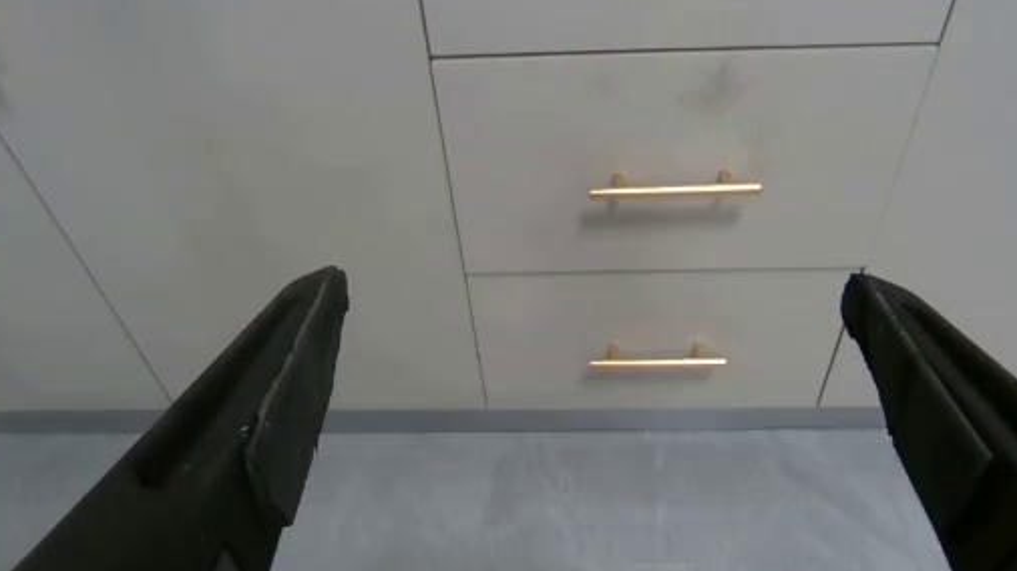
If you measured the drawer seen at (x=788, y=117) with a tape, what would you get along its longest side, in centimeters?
Somewhere around 41.9 cm.
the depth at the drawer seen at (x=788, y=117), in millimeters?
I'd estimate 581 mm.
